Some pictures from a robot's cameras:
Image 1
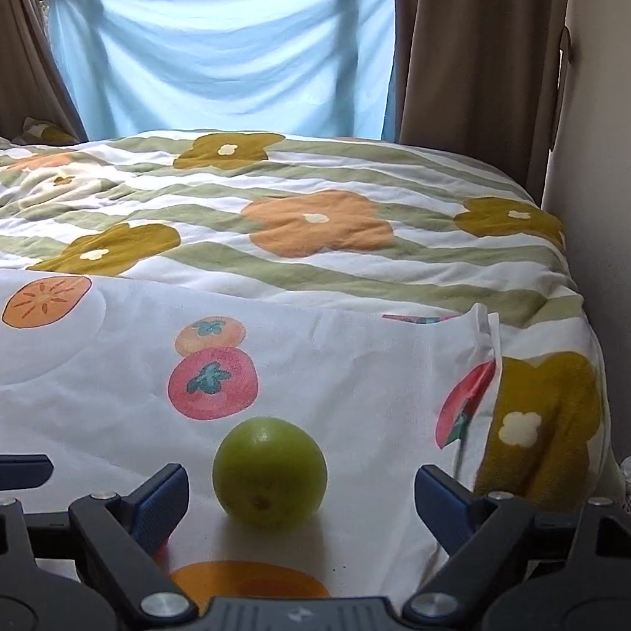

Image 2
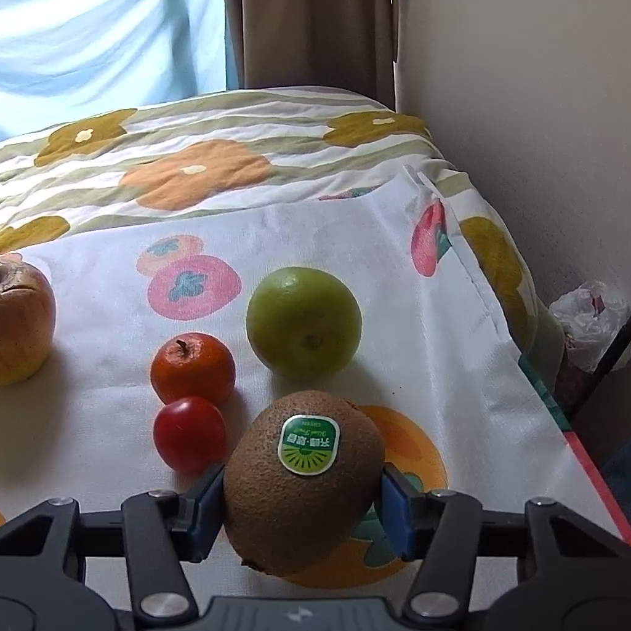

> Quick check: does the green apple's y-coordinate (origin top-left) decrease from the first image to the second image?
yes
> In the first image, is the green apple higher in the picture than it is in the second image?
no
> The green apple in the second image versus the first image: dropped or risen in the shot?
risen
